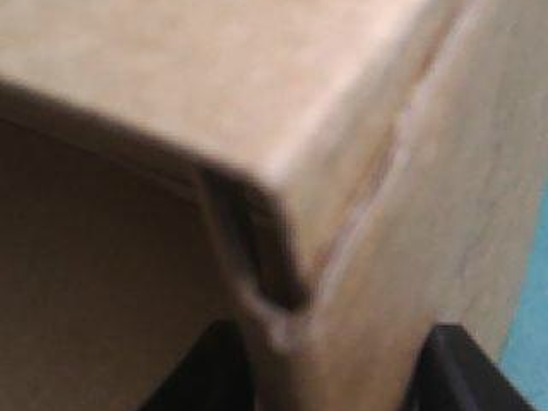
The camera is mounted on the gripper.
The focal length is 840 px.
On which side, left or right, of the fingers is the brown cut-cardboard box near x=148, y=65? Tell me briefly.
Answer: Left.
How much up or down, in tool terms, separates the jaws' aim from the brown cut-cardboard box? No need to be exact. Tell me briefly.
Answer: 57 mm up.
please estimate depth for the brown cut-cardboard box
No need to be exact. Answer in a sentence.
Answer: It's roughly 65 mm from the lens.
